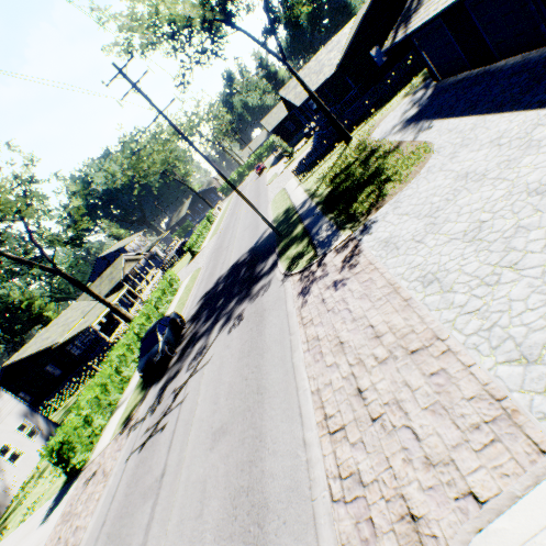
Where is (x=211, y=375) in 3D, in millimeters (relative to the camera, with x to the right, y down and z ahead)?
(-2297, 3841, 13644)

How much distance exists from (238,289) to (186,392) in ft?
21.8

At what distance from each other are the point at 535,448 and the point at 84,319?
4712 centimetres

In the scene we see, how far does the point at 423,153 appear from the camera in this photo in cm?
1374

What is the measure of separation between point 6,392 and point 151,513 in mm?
23616

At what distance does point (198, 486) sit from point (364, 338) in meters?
5.57

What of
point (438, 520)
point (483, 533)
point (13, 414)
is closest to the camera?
point (483, 533)

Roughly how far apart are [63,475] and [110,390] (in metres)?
4.27

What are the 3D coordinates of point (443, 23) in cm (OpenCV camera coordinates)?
(818, -1198, 1595)

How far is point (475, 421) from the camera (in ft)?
16.5

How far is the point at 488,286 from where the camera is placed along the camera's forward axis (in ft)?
21.6

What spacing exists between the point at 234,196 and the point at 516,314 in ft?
242

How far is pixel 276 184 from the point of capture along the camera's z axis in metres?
39.5

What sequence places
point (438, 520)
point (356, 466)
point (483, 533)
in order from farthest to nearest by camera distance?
point (356, 466) → point (438, 520) → point (483, 533)

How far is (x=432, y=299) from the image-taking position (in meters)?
7.49

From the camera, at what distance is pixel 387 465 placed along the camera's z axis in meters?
5.58

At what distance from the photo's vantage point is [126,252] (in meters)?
70.4

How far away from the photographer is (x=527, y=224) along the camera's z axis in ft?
22.6

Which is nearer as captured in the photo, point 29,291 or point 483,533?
point 483,533

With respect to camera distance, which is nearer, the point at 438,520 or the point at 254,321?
the point at 438,520

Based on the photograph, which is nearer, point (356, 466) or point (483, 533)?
point (483, 533)

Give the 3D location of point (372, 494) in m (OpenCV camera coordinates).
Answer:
(1.53, 3.36, 5.42)

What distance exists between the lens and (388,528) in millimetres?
4916
